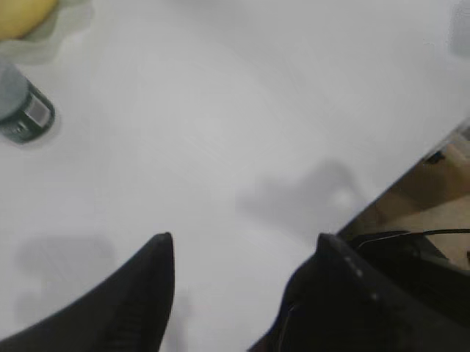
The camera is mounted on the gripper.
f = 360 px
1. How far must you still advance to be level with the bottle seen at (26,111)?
9.3in
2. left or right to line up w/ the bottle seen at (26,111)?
Left
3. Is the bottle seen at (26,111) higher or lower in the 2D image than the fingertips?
Higher
